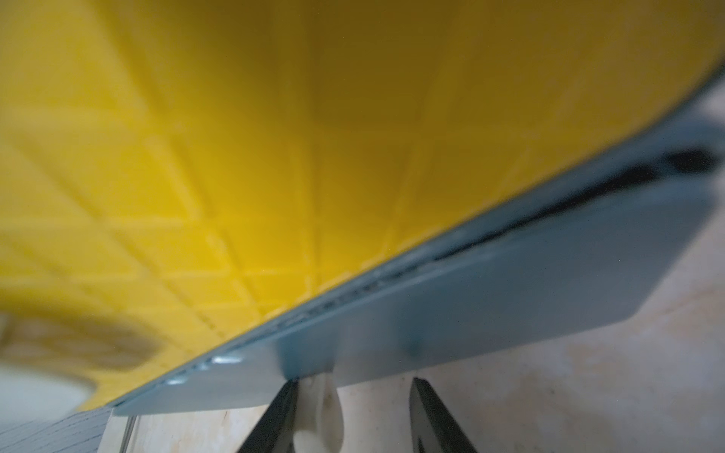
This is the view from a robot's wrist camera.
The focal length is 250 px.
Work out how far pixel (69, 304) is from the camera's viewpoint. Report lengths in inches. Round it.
2 in

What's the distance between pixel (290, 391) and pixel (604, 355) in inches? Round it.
4 in

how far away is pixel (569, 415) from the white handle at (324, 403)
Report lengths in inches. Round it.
3 in

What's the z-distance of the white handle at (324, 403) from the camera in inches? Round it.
3 in

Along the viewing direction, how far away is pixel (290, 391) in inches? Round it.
3 in

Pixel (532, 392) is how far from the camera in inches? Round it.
3 in

